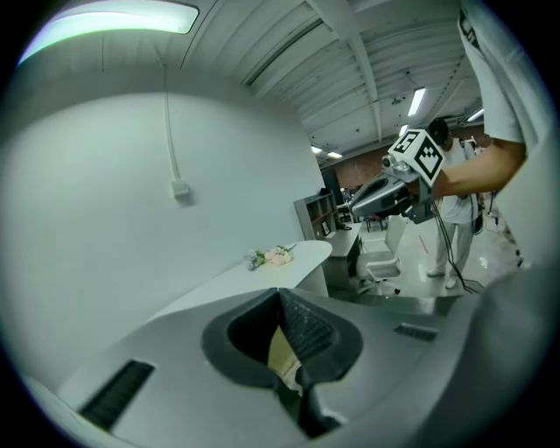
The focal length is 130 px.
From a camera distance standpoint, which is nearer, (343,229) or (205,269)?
(205,269)

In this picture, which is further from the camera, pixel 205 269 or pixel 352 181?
pixel 352 181

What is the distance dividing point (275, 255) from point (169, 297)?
61.0 cm

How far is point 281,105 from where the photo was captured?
4.785ft

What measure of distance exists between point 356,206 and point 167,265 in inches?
32.25

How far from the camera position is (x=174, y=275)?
22.08 inches

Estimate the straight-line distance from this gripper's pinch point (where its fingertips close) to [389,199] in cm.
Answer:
20.6

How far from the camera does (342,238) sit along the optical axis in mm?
1445

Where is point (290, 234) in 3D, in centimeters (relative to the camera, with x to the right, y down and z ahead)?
(11.8, 11.6, 123.3)

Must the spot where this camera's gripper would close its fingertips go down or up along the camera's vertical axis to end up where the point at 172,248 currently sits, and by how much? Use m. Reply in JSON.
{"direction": "down", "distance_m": 0.080}

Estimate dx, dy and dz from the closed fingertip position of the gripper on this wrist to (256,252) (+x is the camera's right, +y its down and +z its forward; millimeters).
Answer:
(-132, 118, 633)

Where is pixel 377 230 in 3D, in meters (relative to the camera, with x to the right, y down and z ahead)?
(2.221, 0.179, 2.560)

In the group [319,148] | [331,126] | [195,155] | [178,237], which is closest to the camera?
[178,237]

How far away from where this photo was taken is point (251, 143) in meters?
1.036

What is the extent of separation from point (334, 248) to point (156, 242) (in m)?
1.414

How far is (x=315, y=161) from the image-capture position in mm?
1830

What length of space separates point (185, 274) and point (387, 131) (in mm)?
5495

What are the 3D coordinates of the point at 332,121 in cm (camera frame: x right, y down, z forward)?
(116.8, -217.8, 230.8)

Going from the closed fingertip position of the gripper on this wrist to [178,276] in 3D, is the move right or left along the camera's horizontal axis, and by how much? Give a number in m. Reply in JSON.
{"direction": "left", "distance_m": 0.537}

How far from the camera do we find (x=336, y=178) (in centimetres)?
204.9

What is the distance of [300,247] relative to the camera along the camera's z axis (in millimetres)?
809

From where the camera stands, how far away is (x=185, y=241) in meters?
0.633

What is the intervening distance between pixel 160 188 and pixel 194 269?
479 millimetres

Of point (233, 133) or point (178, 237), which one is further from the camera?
point (233, 133)

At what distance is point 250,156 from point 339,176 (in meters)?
4.910

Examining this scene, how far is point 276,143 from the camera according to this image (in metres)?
1.263

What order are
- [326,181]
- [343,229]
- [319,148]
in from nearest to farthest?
[343,229]
[326,181]
[319,148]
